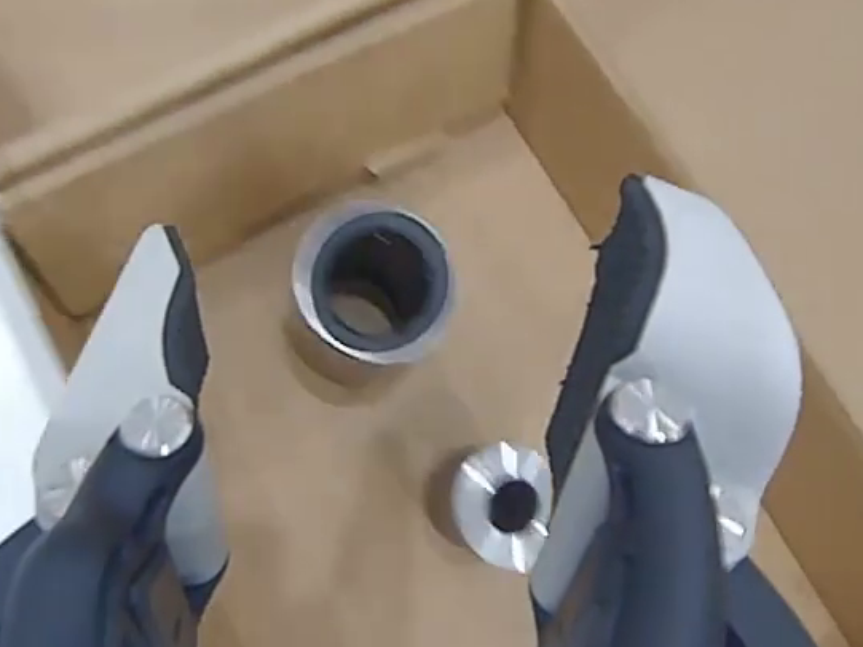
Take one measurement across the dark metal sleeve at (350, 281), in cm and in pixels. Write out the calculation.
Real size ≈ 4.9 cm
Edge pixels: (291, 274), (450, 294)
Size in the image = √((450 - 291)² + (294 - 274)²) = 160 px
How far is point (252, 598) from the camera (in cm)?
26.7
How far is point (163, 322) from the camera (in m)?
0.102
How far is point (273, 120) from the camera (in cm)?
26.3
